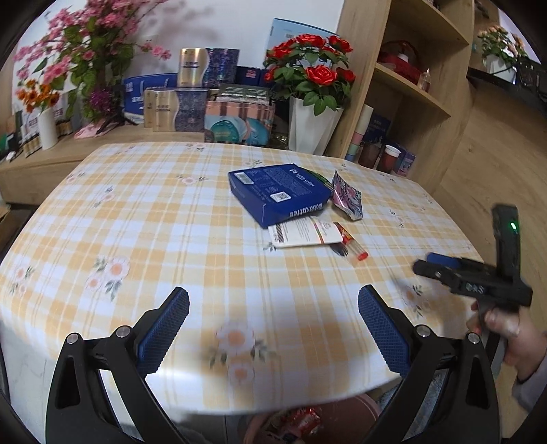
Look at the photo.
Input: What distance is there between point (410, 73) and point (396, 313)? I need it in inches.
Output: About 37.9 in apart.
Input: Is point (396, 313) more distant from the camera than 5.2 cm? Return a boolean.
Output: true
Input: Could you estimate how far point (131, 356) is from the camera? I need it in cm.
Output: Around 5.4 cm.
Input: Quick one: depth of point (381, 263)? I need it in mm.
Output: It's 315 mm away.
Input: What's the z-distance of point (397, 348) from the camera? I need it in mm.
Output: 63 mm or so.
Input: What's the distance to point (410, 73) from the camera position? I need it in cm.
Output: Point (410, 73) sits about 54.4 cm away.
